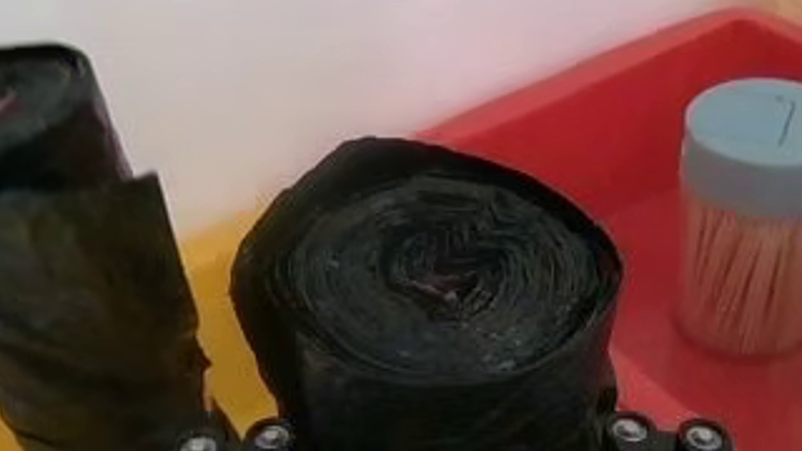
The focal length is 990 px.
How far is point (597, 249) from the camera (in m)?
0.142
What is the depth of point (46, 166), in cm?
18.5
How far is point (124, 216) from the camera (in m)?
0.177
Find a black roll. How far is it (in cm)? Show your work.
Location: (424, 294)
Opposite edges: (251, 344), (608, 366)
Apparent size = sqrt((608 - 251)**2 + (366 - 344)**2) = 358 px
Actual size ~ 5.2 cm
Depth = focal length * actual size / apparent size = 990 * 5.2 / 358 = 14.4 cm
